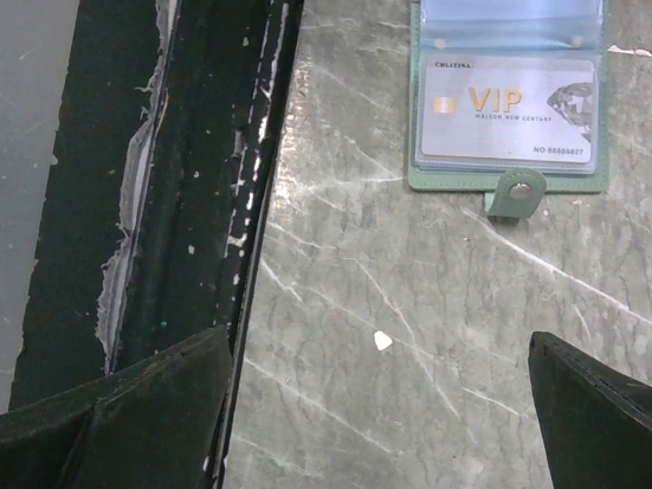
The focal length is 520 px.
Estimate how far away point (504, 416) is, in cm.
26.7
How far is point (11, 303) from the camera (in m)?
0.280
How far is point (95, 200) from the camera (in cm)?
27.8
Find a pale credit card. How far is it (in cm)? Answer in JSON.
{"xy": [509, 105], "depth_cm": 26.3}
